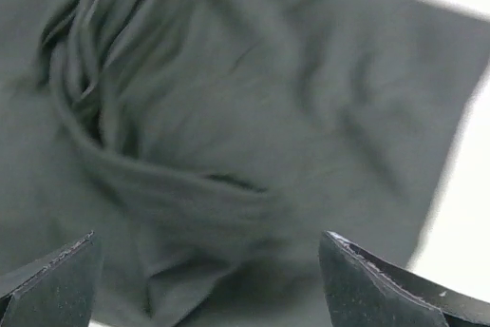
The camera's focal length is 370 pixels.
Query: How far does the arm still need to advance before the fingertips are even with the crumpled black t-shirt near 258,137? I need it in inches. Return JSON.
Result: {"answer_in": 2.3}
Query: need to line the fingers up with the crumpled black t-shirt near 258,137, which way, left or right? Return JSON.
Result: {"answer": "right"}
